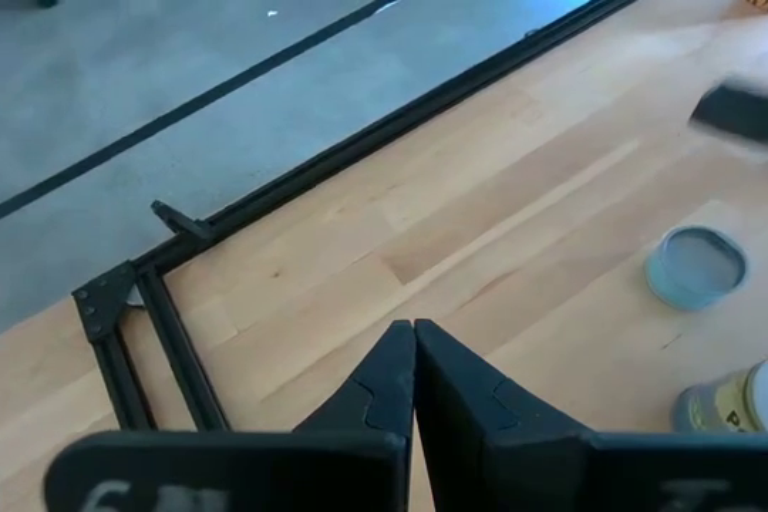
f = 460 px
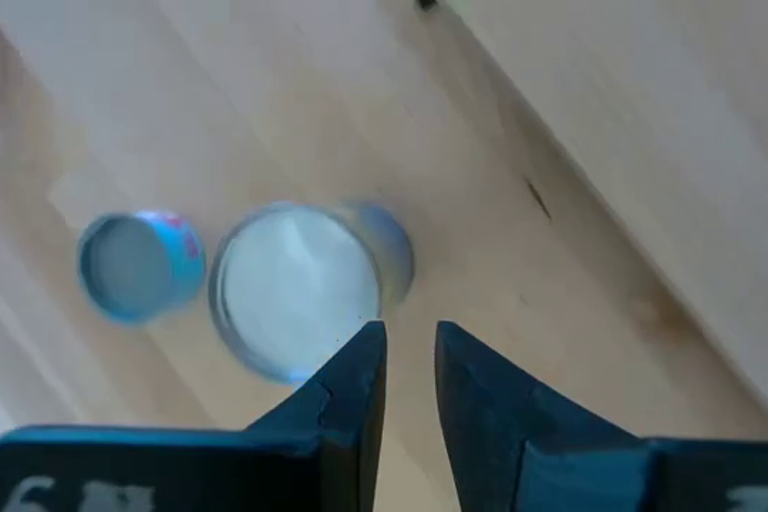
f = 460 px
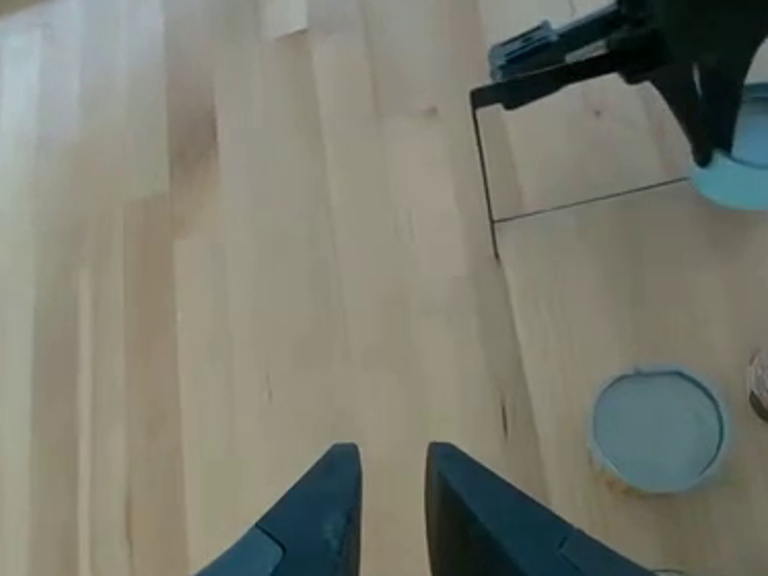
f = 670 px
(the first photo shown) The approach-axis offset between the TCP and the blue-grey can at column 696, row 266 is 10.2 inches.
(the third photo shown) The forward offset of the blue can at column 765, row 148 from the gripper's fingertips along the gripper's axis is 10.4 inches.
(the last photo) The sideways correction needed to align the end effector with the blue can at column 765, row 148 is 8.6 inches right.
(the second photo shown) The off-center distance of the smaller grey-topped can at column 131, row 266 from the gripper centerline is 5.8 inches left.
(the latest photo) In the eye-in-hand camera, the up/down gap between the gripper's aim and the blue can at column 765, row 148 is 1.6 inches up.
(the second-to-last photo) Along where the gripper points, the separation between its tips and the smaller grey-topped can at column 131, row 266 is 6.1 inches.
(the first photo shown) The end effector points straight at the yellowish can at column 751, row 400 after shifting 8.5 inches right and 4.4 inches down.
